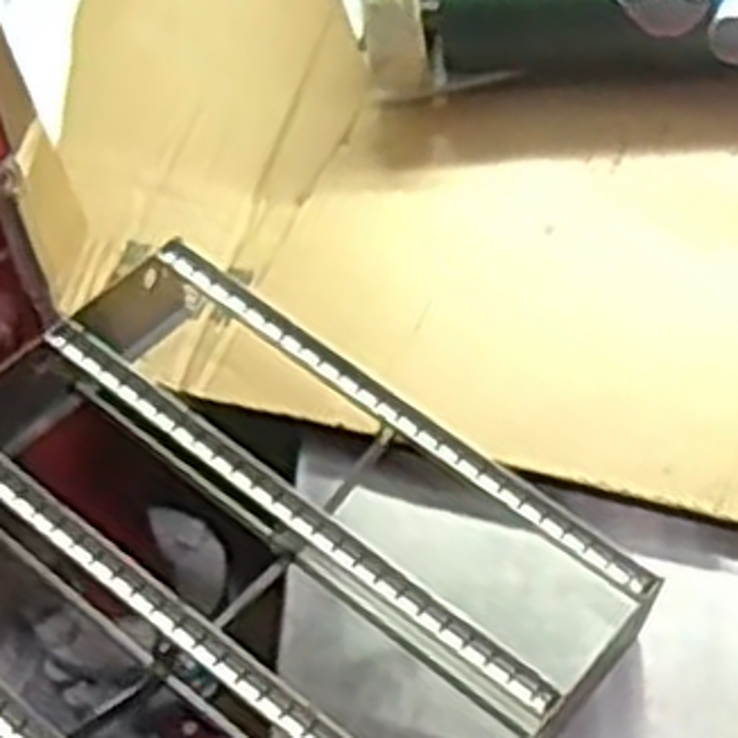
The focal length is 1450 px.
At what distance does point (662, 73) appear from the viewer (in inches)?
36.35

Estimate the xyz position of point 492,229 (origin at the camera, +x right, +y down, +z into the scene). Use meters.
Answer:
(0.074, -0.083, 0.865)

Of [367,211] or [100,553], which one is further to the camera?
[367,211]

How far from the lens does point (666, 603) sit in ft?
2.292

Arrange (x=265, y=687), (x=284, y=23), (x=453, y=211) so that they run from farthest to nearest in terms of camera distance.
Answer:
(x=284, y=23) → (x=453, y=211) → (x=265, y=687)

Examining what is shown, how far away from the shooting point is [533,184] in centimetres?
88.0

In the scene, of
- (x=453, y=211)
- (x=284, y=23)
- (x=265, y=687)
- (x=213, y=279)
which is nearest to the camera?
(x=265, y=687)

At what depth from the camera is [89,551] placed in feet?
2.087

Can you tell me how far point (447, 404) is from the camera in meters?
0.769

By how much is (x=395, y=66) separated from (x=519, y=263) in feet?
0.521

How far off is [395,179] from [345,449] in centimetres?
20.3

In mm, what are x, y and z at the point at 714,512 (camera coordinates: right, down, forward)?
(172, 72, 718)

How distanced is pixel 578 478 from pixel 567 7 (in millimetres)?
334

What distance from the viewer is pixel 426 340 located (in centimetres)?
80.0

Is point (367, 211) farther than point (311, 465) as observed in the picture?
Yes

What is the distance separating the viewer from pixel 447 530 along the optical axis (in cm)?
73.2

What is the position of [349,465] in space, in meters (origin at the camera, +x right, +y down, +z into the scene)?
(-0.010, 0.052, 0.782)

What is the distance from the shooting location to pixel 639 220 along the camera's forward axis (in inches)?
33.70

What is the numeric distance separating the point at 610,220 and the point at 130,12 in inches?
13.69

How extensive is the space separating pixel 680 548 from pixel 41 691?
0.530m

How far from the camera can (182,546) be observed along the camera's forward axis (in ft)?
3.456

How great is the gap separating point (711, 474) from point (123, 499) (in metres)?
0.462

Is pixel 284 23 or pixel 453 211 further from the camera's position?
pixel 284 23
